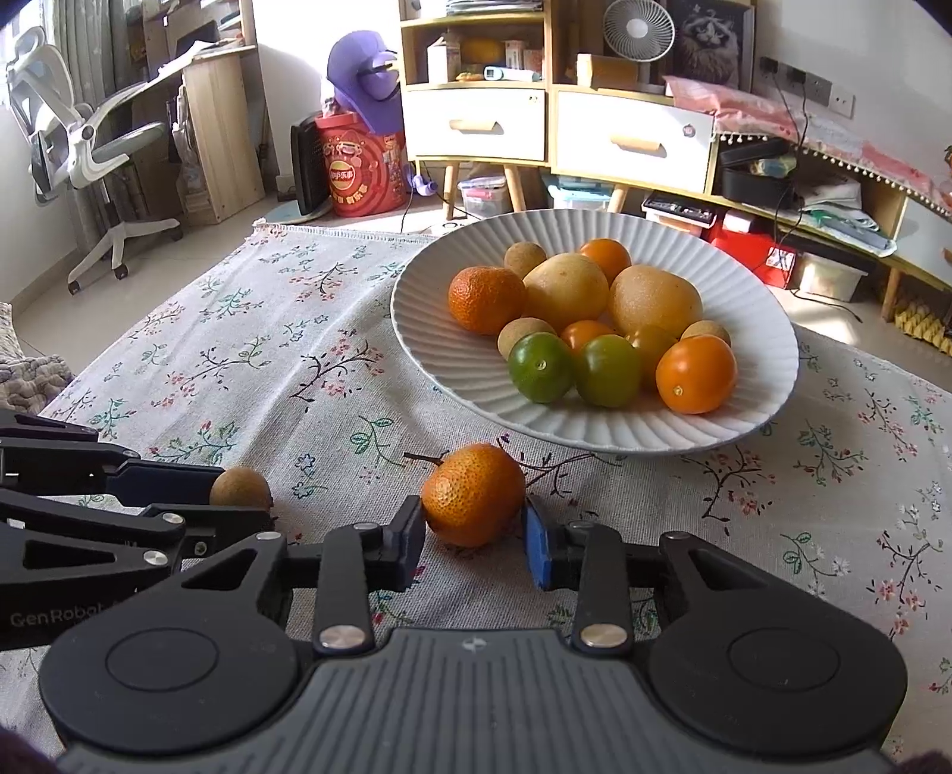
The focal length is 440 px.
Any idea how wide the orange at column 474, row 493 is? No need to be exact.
About 33 millimetres.

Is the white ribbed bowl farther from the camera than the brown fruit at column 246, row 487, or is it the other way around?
The white ribbed bowl.

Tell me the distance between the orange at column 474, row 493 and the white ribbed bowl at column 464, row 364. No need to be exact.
About 75 millimetres.

